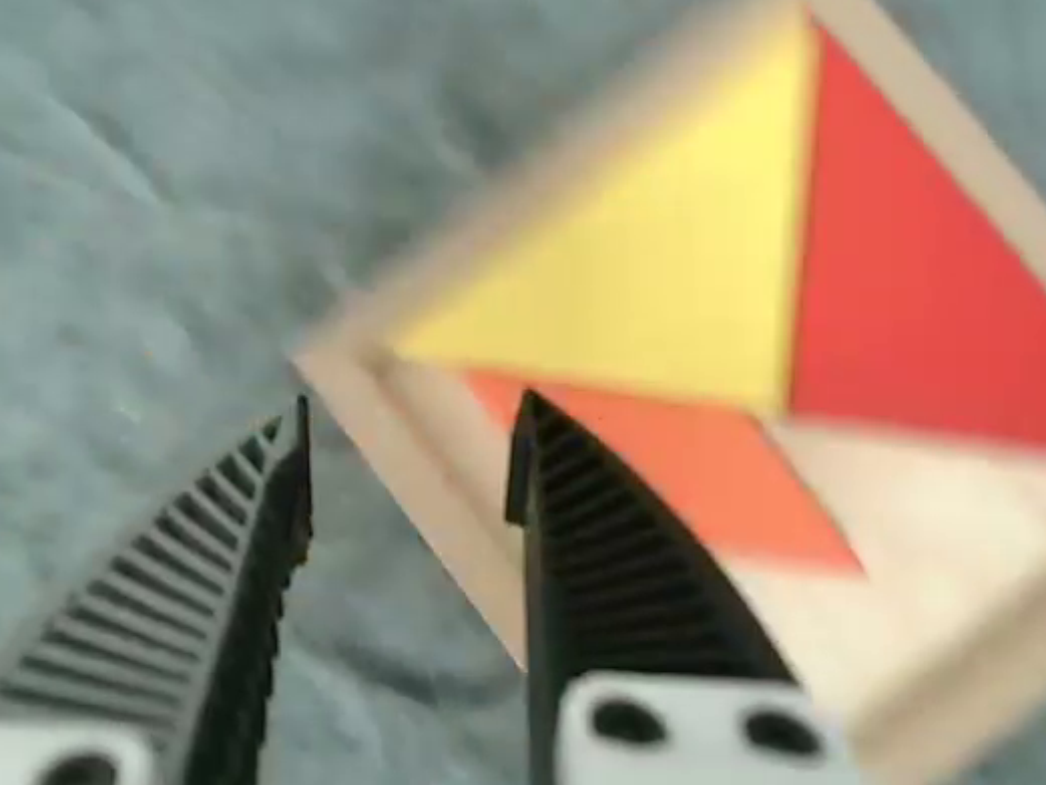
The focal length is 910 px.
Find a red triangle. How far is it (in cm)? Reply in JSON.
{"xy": [924, 320], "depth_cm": 15.2}
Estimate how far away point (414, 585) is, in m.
0.159
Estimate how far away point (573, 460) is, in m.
0.113
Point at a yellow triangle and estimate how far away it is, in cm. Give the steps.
Location: (653, 288)
Edge pixels: (594, 175), (784, 404)
Span in pixels = √((784 − 594)² + (404 − 175)²) = 298 px
True span ≈ 5.0 cm
Depth = focal length × true span ÷ span in pixels = 910 × 5.0 ÷ 298 = 15.3 cm
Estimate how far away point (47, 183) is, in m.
0.164
